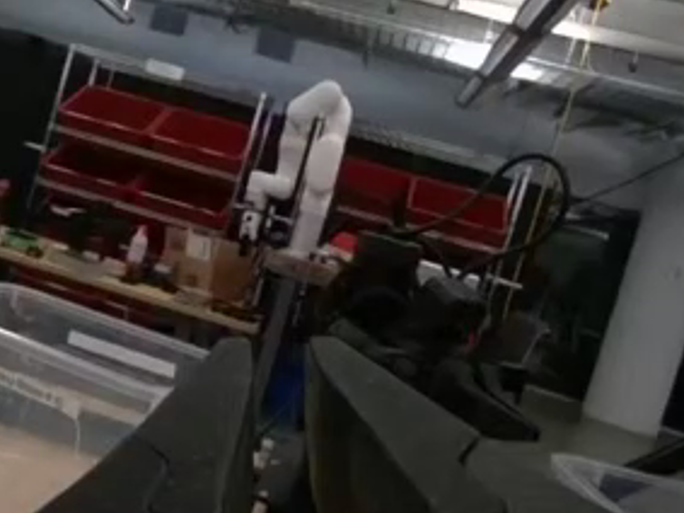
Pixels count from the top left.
- Length of the straight line joining the spot at pixel (131, 20) and the spot at pixel (375, 27), in meters?
- Roughly 1.58 m.
- Which one is closer to the lens, the spot at pixel (375, 27) or the spot at pixel (358, 434), in this image?
- The spot at pixel (358, 434), it seems.
- Say the depth of the spot at pixel (196, 175). In meters, please.
- That's 4.35 m.
- Tell me whether the spot at pixel (552, 64) is closer to the camera than the spot at pixel (622, 502). Write 1 for yes and 0 for no.
- 0
- How far away does the spot at pixel (8, 95) sit from the point where this was shot, in meters?
- It's about 4.38 m away.
- 7.8 m — is the spot at pixel (131, 20) closer than that to the camera? Write 1 for yes and 0 for no.
- 1
